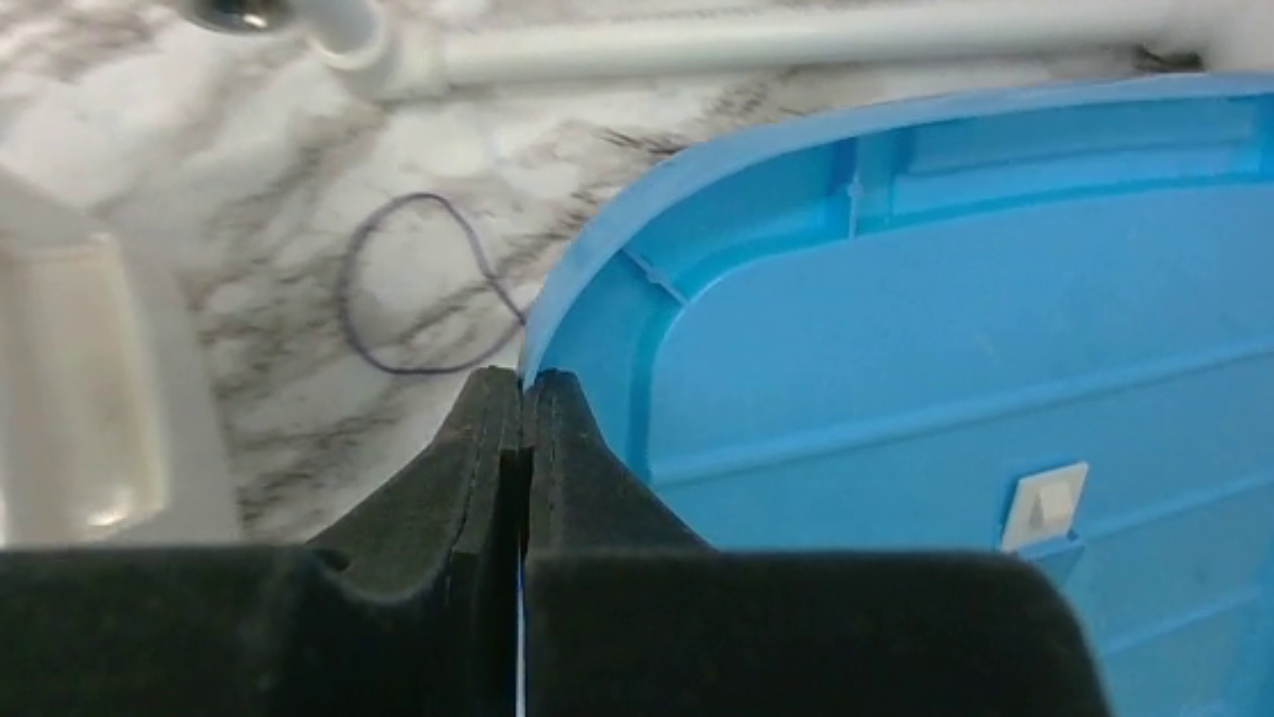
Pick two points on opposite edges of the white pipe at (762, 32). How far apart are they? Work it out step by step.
Actual span ≈ 31.8 cm
Edge pixels: (440, 48), (1222, 11)
Span in pixels = √((1222 − 440)² + (48 − 11)²) = 783 px
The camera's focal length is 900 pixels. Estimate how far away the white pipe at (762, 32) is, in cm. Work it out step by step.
Depth = focal length × actual span ÷ span in pixels = 900 × 31.8 ÷ 783 = 36.6 cm
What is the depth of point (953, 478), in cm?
17.8
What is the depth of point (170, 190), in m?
0.41
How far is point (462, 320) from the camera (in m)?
0.38
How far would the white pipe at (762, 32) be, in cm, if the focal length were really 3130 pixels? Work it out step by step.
Depth = focal length × actual span ÷ span in pixels = 3130 × 31.8 ÷ 783 = 127.1 cm
